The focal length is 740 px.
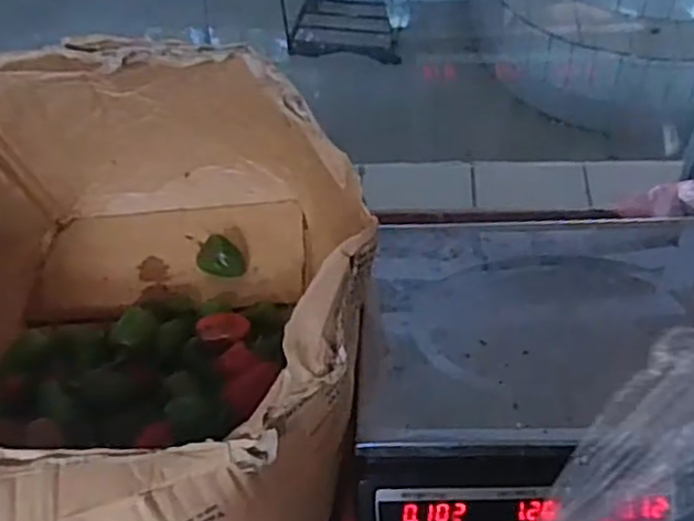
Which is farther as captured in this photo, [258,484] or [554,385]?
[554,385]

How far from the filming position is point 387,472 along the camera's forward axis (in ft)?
1.907

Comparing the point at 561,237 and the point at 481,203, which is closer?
the point at 561,237

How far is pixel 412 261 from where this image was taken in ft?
2.217

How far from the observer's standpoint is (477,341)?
0.623 meters

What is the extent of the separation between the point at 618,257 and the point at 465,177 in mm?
714

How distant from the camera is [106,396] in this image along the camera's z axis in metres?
0.704

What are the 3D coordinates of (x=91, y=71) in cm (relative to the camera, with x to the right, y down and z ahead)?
(-24.3, -18.0, 73.9)

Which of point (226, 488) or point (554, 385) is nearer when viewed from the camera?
point (226, 488)

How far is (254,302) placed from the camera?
0.786 meters

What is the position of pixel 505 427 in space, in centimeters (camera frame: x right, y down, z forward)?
(12.6, 13.3, 57.6)

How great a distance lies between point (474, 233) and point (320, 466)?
0.878 feet

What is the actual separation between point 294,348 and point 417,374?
0.143m

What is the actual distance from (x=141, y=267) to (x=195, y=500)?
1.338 ft

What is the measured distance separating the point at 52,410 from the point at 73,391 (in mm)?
27

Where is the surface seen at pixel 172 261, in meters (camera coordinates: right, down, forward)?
(-0.191, 0.001, 0.837)

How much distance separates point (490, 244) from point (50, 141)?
18.72 inches

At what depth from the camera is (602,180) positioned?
4.292 feet

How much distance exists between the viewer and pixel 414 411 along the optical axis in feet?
1.939

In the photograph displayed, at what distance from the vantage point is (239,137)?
81.7cm

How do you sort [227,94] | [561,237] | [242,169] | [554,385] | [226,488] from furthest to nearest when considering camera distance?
[242,169] → [227,94] → [561,237] → [554,385] → [226,488]

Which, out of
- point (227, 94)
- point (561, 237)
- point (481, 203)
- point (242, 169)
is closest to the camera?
point (561, 237)

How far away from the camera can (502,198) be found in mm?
1318
